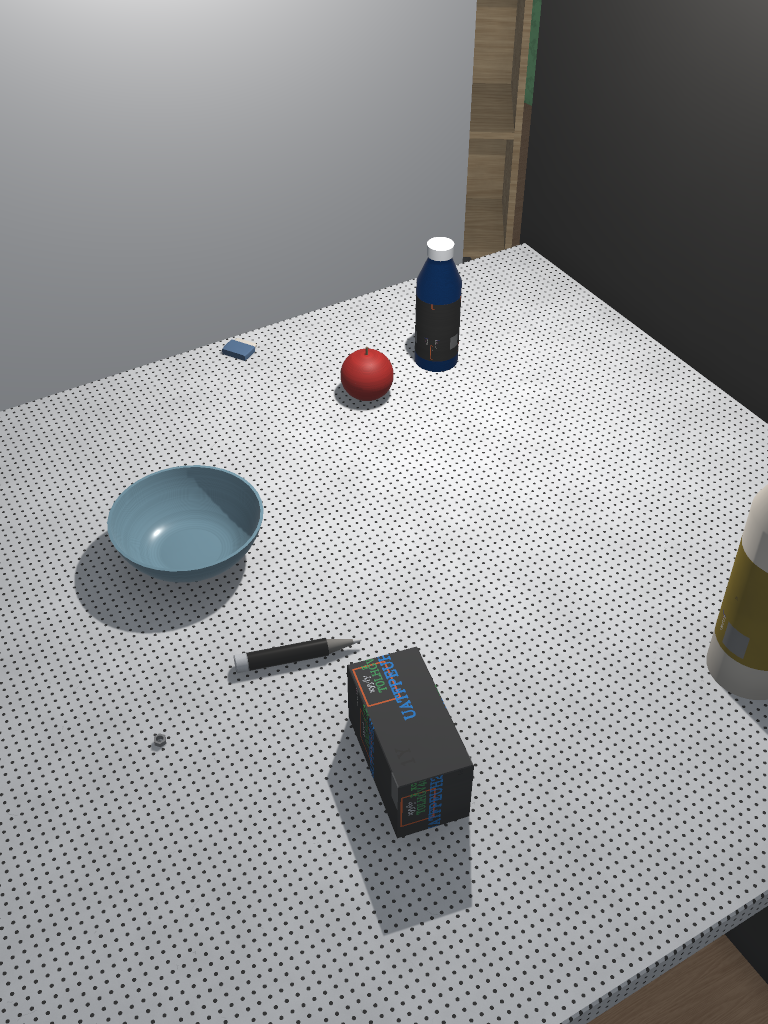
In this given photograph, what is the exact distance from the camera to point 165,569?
1.048 m

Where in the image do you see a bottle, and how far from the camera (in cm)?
(438, 308), 129.6 cm

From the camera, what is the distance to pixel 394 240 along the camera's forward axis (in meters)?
1.678

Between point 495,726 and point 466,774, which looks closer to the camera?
point 466,774

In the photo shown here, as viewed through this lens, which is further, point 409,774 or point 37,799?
point 37,799

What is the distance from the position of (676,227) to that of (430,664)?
0.605 m

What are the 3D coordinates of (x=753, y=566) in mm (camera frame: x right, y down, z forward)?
(295, 43, 918)

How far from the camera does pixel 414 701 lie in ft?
2.999

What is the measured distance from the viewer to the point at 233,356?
137.5 cm

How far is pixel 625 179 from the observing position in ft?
4.423

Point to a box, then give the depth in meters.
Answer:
(409, 742), 0.885 meters

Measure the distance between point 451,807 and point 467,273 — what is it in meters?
0.825

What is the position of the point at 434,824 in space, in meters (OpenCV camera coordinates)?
(0.040, 0.247, 0.908)

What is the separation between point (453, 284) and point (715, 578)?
43.6 centimetres

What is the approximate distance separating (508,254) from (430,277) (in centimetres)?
30.8

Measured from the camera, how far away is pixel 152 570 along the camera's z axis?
1.053 m

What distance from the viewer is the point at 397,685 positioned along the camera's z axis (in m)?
0.926

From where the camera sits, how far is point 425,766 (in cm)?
86.9

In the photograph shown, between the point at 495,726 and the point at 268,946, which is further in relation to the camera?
the point at 495,726
